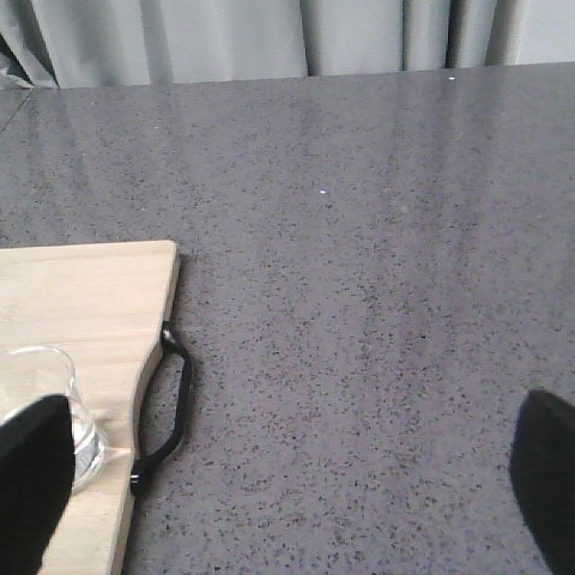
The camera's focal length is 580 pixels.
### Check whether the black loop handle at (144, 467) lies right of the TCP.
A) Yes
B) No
B)

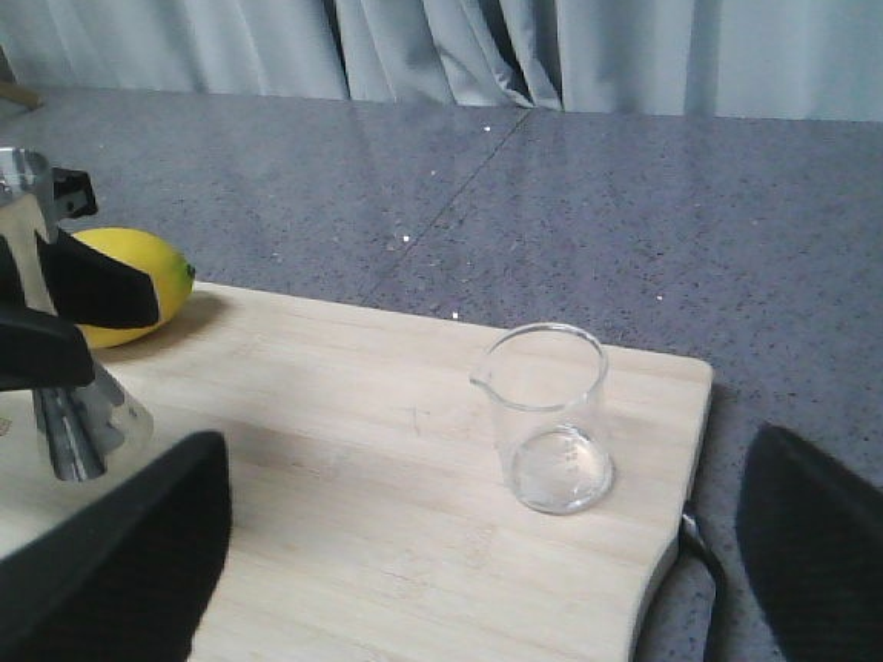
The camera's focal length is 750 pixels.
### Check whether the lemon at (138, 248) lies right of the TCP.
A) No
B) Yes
A)

